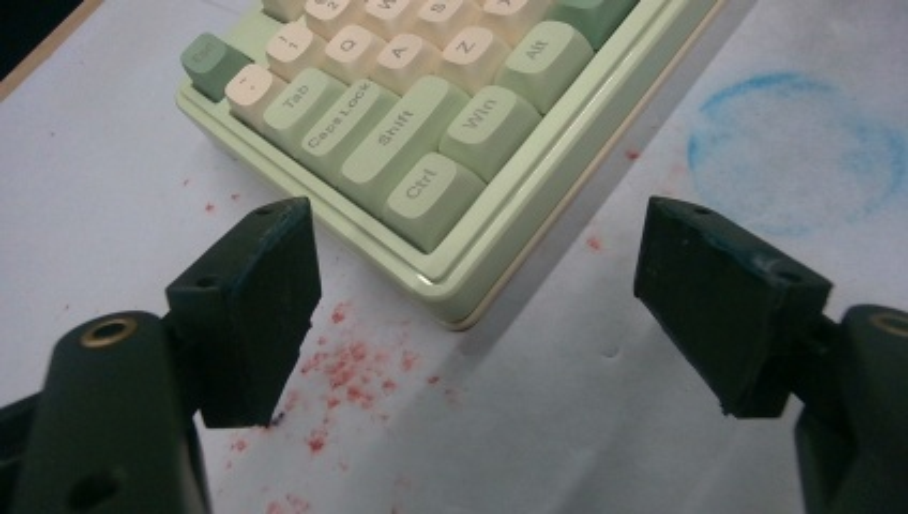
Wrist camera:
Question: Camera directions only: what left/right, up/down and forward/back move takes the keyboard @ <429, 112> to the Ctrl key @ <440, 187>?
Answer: Right: 3mm / down: 21mm / back: 10mm

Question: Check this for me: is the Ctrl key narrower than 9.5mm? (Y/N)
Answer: N

